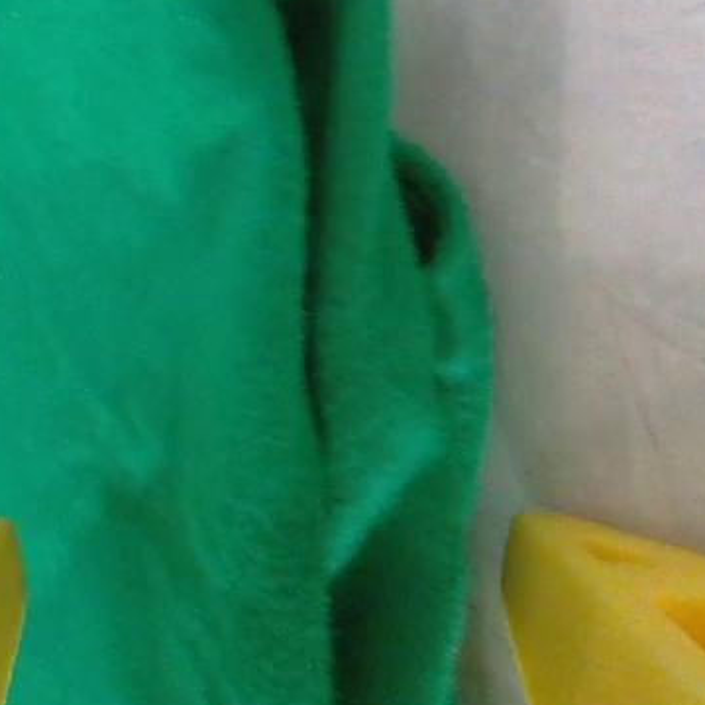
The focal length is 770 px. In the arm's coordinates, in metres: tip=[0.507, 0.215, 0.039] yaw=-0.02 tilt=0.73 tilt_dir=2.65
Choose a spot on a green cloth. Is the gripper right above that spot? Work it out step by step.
Green cloth: at (75, 248)
Spot straight below the gripper: (260, 556)
Gap right in the picture ~ -0.045 m
Gap up in the picture ~ 0.034 m
Picture right, in the arm's axes = (cos(yaw), sin(yaw)) = (cos(-0.02), sin(-0.02)) = (1.000, -0.020)
Picture up, in the arm's axes = (-sin(yaw), cos(yaw)) = (0.020, 1.000)
Move = gap right * picture right + gap up * picture up = -0.045 * (1.000, -0.020) + 0.034 * (0.020, 1.000) = (-0.044, 0.035) m
New position = tip + move = (0.507, 0.215) + (-0.044, 0.035) = (0.463, 0.250) m
Length of the move = sqrt((-0.044)**2 + 0.035**2) = 0.056 m
Lined up (within 0.02 m)? 0.056 >= 0.02, so no
